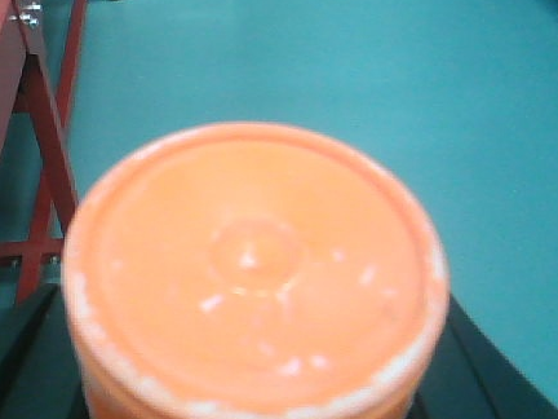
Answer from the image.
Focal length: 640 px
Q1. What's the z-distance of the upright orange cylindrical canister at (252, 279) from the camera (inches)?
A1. 3.3 inches.

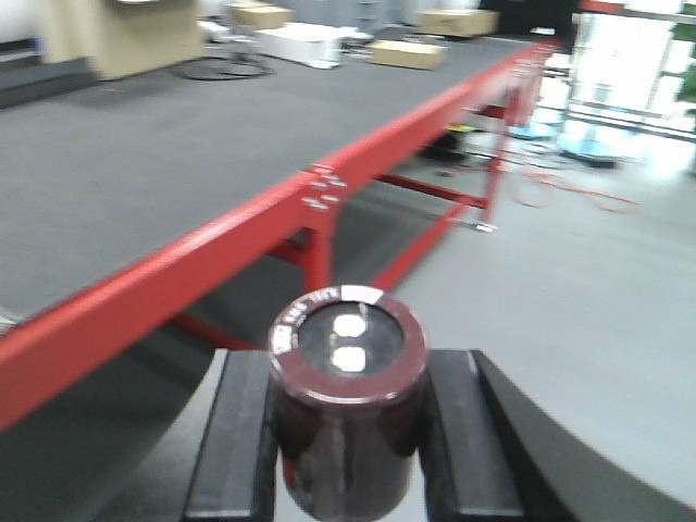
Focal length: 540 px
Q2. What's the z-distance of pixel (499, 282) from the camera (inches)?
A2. 85.6 inches.

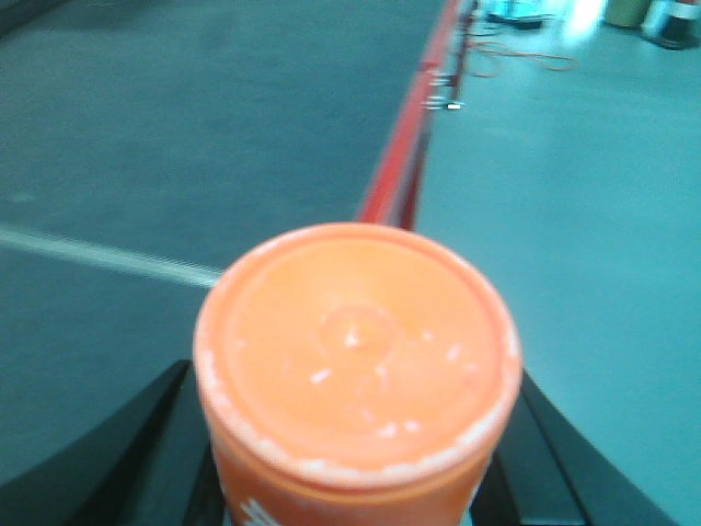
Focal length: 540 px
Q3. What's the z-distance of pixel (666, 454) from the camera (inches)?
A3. 65.9 inches.

